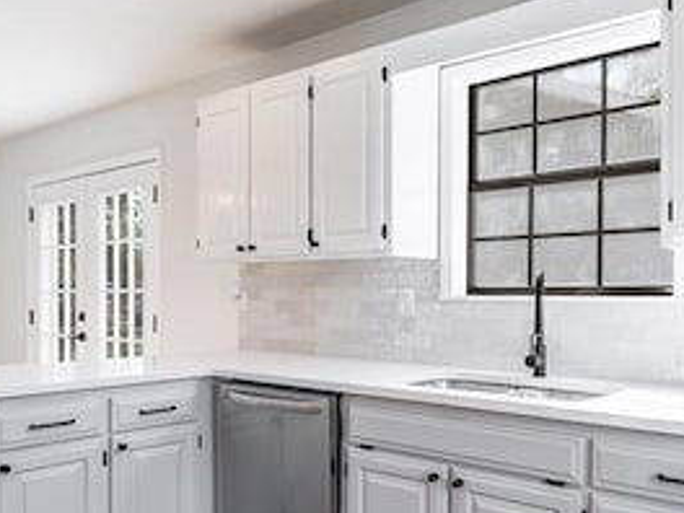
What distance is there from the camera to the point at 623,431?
1775mm

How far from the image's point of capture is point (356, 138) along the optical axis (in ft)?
9.93

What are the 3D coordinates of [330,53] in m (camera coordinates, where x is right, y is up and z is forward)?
(-0.03, 0.99, 3.63)

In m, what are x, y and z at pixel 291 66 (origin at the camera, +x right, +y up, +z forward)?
(-0.23, 0.97, 3.85)

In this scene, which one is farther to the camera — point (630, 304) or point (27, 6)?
point (27, 6)

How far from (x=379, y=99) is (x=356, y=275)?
90 centimetres

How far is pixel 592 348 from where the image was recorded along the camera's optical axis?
2.52m

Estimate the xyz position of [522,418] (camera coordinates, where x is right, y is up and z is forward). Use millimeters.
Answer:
(526, -471, 1981)

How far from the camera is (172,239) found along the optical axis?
4.64m

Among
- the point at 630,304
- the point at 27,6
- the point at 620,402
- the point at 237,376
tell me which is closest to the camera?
the point at 620,402

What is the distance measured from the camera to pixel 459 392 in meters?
2.20

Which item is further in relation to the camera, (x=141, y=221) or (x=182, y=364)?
(x=141, y=221)

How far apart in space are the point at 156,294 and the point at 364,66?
2386mm

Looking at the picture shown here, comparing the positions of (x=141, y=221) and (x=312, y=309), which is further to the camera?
(x=141, y=221)

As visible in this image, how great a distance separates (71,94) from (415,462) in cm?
375

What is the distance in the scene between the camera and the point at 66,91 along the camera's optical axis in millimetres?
4911

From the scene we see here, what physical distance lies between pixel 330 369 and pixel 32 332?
12.6 feet

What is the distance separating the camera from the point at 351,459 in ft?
8.07

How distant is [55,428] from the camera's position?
253cm

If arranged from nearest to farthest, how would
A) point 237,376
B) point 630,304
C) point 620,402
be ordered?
point 620,402 → point 630,304 → point 237,376

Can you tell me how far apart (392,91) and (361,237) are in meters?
0.60

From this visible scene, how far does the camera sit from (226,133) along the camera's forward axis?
12.0 feet

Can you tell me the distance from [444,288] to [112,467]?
1470 millimetres
